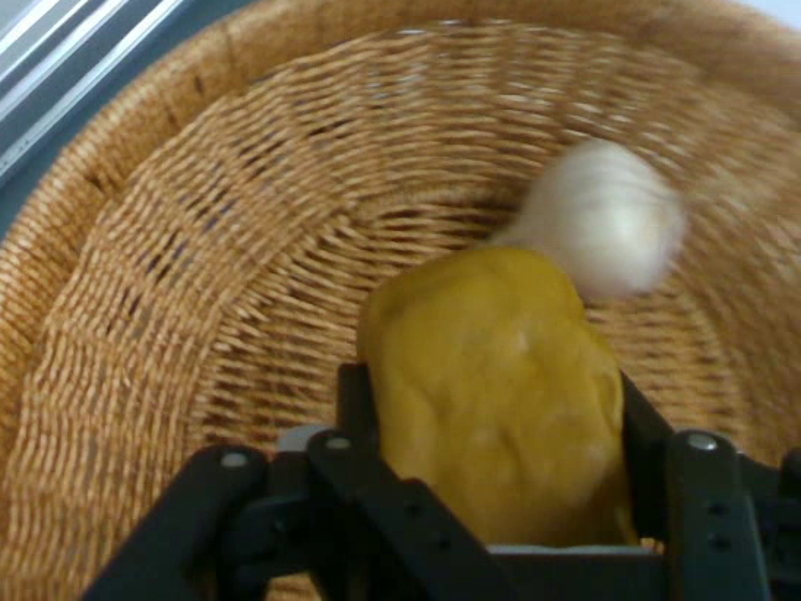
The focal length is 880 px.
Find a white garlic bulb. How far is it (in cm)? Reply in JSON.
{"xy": [601, 212], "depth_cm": 25.2}
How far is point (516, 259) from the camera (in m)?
0.18
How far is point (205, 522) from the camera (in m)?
0.12
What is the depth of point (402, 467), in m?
0.15
